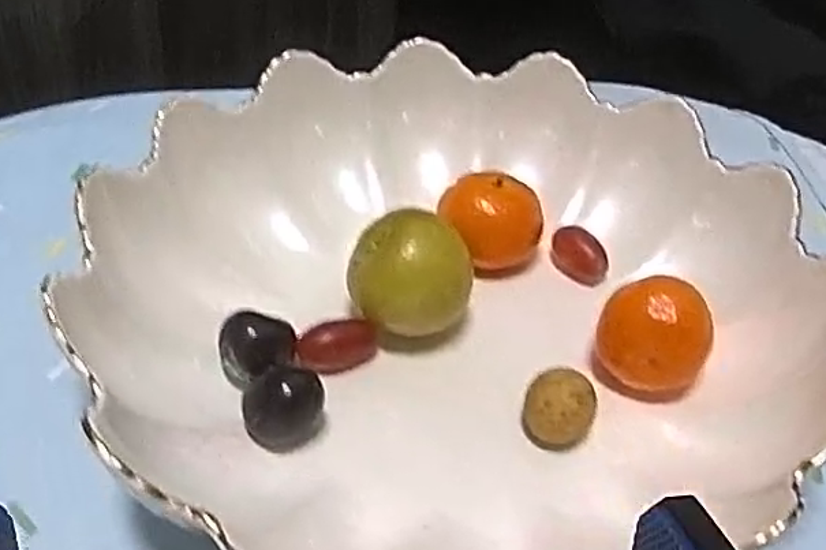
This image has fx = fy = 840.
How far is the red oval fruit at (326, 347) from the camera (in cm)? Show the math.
True span ≈ 3.1 cm
Edges: (294, 351), (377, 341)
Apparent span = √((377 − 294)² + (351 − 341)²) = 84 px
Depth = focal length × true span ÷ apparent span = 840 × 3.1 ÷ 84 = 31.0 cm
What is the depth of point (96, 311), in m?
0.273
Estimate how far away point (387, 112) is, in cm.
38.5
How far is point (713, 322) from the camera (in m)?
0.313
